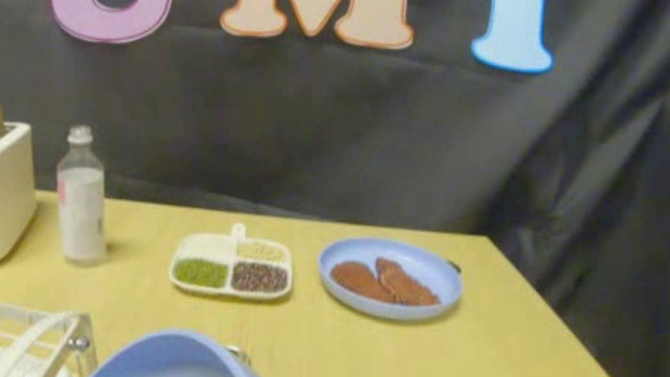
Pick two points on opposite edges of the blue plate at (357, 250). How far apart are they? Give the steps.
Real span ≈ 19.6 cm
Edges: (318, 261), (459, 297)
Span in pixels = √((459 − 318)² + (297 − 261)²) = 146 px
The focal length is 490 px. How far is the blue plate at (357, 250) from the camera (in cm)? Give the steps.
Distance from the camera = focal length × real span ÷ span in pixels = 490 × 19.6 ÷ 146 = 65.8 cm
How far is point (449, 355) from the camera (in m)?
0.506
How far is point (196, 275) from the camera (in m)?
0.576
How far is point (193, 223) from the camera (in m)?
0.723
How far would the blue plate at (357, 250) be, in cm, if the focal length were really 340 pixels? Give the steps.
Distance from the camera = focal length × real span ÷ span in pixels = 340 × 19.6 ÷ 146 = 45.6 cm
